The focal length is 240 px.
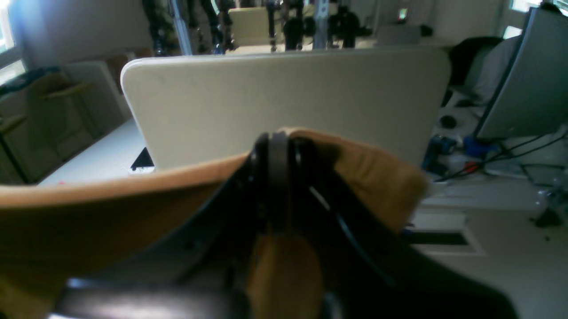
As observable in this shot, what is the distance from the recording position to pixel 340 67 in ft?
1.70

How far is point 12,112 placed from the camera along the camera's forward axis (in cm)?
164.5

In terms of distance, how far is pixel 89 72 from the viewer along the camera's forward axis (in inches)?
73.81

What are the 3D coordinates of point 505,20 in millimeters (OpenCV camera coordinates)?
(1288, -819, 1401)

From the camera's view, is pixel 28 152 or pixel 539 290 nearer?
pixel 539 290

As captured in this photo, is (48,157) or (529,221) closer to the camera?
(529,221)

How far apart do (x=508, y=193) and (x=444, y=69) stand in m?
0.56

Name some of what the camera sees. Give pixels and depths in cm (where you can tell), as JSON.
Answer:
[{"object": "t-shirt", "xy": [89, 212]}, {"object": "cream partition panel", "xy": [289, 93], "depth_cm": 55.3}]

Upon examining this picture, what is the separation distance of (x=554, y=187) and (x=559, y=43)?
458mm

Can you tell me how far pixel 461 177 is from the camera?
2.813 ft

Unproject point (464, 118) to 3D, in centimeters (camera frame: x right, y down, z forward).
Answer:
(89.6, -20.6, 120.9)

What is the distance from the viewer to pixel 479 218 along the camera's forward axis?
71.6cm

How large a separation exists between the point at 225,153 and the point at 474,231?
0.73 meters

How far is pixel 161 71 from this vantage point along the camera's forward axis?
21.10 inches

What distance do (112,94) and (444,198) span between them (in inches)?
91.70

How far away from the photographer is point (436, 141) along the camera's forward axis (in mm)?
943

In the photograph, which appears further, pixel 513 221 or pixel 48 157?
pixel 48 157

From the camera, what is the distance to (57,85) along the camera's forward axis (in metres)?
1.87
